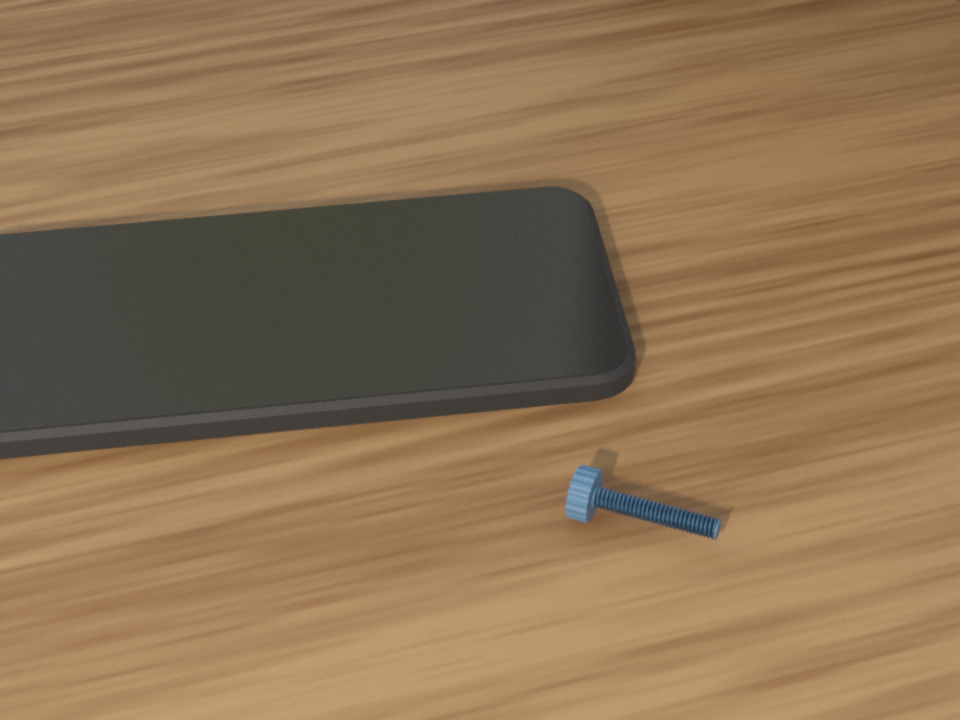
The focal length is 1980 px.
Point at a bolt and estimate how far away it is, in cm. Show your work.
Location: (597, 496)
Endpoints: (569, 489), (719, 530)
Size in the image = √((719 − 569)² + (530 − 489)²) = 156 px
Physical size ≈ 3.3 cm
Distance from the camera = focal length × physical size / size in the image = 1980 × 3.3 / 156 = 41.9 cm
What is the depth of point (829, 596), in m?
0.415
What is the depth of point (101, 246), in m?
0.495
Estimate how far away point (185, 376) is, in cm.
45.8
